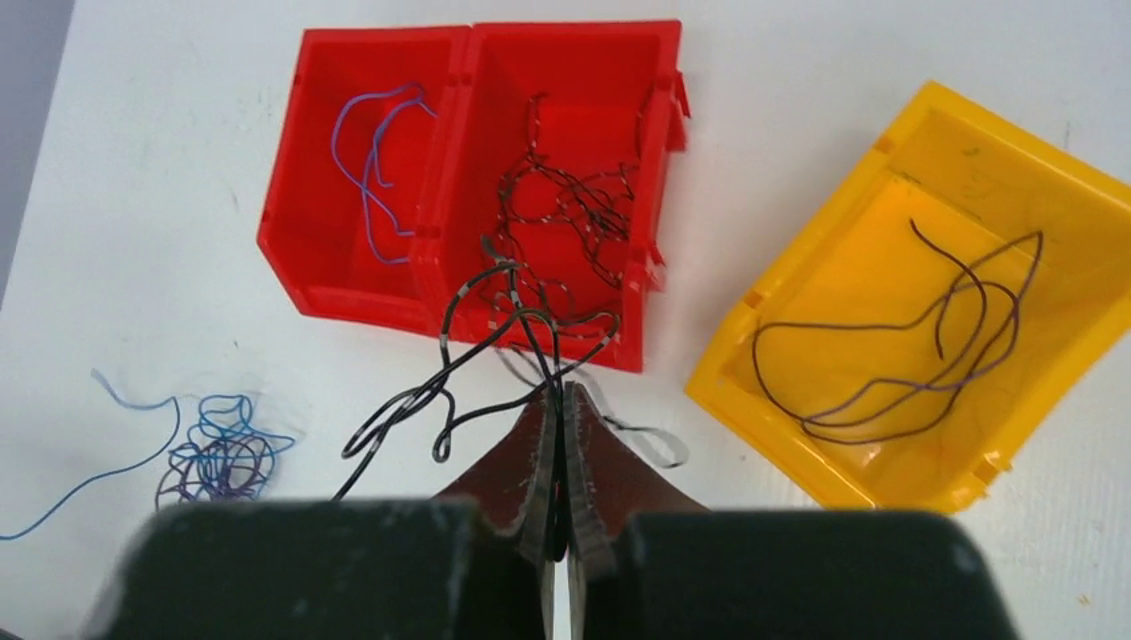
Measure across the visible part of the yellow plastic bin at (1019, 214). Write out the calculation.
Actual size: about 18.0 cm
Edge pixels: (794, 479), (1067, 155)
Apparent size = sqrt((1067 - 794)^2 + (479 - 155)^2) = 424 px
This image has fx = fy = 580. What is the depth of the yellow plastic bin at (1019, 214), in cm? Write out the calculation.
Distance from the camera = focal length * actual size / apparent size = 580 * 18.0 / 424 = 24.6 cm
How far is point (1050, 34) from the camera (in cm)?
30.6
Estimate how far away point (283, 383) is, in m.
0.428
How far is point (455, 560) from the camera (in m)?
0.031
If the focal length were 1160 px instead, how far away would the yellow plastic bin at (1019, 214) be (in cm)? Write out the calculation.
Distance from the camera = focal length * actual size / apparent size = 1160 * 18.0 / 424 = 49.2 cm
